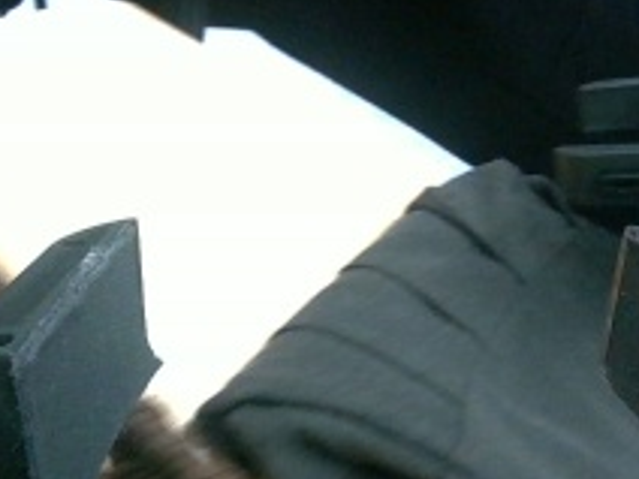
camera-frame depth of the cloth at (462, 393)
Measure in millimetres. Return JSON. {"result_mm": 252}
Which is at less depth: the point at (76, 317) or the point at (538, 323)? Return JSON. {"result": "point at (76, 317)"}
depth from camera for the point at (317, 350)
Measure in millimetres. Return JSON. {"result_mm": 251}
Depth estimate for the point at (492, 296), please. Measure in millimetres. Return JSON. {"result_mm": 310}
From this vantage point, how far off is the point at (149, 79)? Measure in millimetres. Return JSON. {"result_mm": 477}
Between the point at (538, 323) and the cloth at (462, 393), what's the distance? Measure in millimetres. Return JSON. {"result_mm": 73}
